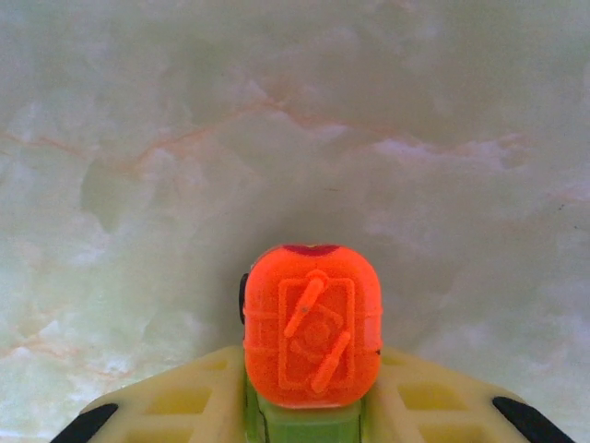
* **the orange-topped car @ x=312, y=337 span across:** 2.4 centimeters
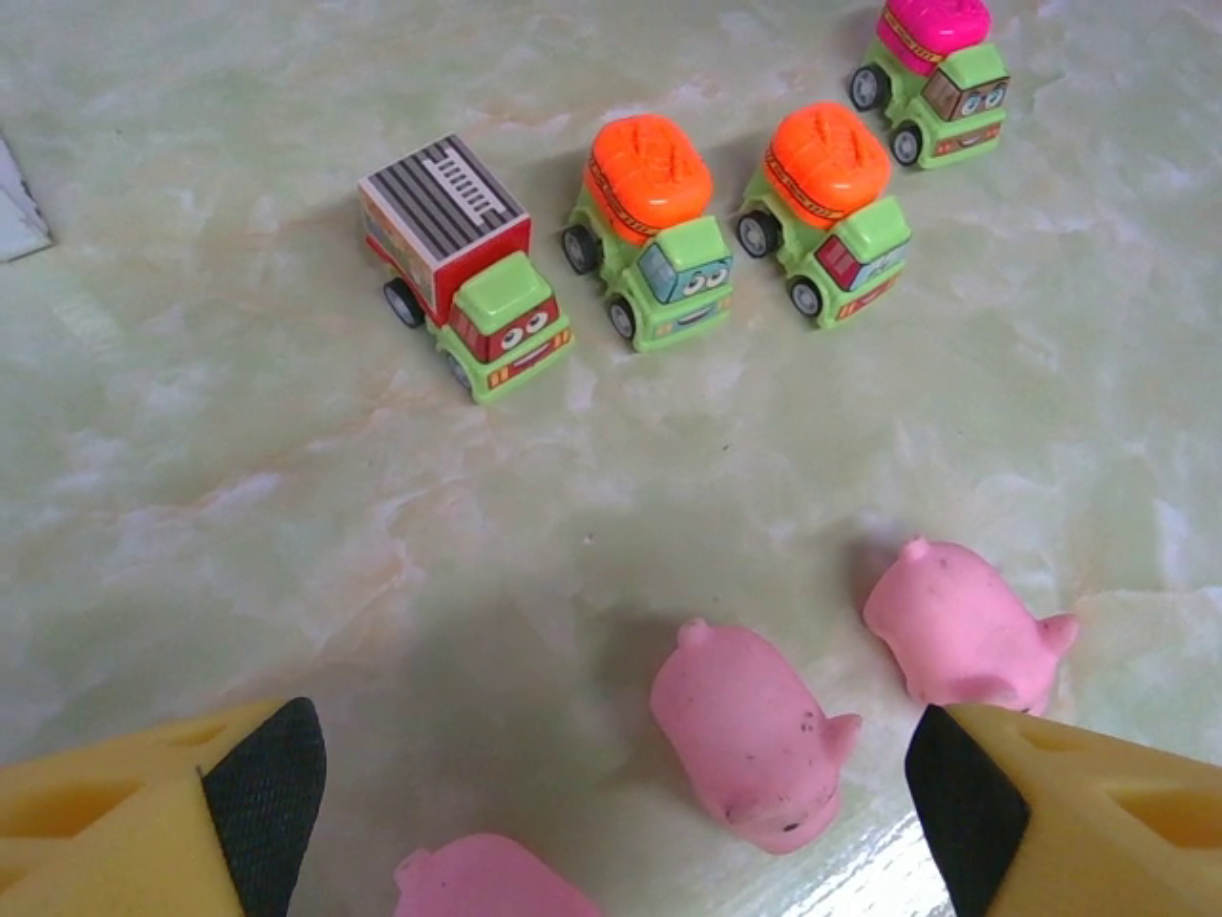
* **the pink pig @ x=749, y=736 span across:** 4.0 centimeters
